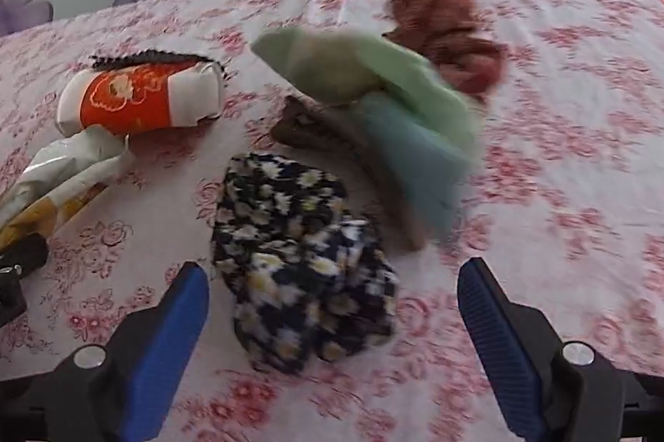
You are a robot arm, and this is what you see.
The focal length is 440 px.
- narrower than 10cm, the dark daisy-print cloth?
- yep
